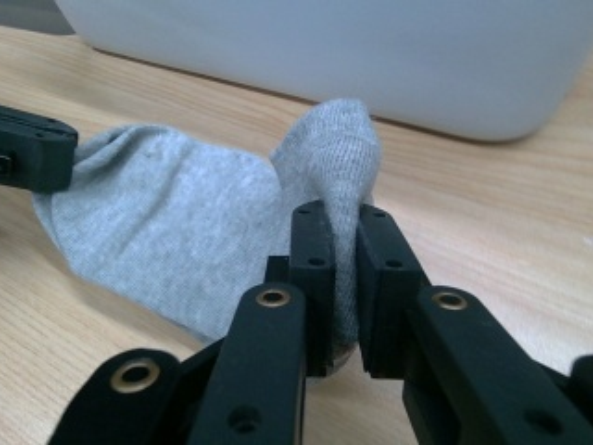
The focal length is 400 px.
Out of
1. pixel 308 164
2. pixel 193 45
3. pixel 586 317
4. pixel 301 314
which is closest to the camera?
pixel 301 314

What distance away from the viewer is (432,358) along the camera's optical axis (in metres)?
0.061

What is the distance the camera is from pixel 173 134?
0.187 metres

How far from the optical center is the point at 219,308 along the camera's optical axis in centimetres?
13.4

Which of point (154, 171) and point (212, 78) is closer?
point (154, 171)

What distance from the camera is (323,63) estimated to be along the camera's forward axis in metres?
0.183

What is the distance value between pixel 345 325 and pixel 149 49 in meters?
0.217

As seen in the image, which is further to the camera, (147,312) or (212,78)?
(212,78)

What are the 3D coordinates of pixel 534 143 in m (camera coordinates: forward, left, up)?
(0.176, -0.106, 0.035)

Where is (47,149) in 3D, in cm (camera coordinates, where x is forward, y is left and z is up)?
(15.0, 9.2, 2.7)

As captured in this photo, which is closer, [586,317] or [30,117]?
[586,317]

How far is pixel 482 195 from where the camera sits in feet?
0.538

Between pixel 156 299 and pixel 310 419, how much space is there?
68mm

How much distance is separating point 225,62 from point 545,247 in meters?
0.174

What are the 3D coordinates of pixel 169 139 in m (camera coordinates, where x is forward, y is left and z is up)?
(0.184, 0.058, 0.038)

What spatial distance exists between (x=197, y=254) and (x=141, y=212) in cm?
3.3

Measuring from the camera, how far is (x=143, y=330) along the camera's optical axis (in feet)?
0.484

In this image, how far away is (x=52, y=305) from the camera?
0.523 ft

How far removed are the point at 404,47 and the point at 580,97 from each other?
101 millimetres

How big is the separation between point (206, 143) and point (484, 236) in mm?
128

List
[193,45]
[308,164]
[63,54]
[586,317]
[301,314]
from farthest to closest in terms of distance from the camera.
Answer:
[63,54] > [193,45] > [586,317] > [308,164] > [301,314]

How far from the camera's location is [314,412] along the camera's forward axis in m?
0.125

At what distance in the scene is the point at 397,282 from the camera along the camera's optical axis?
2.79 inches
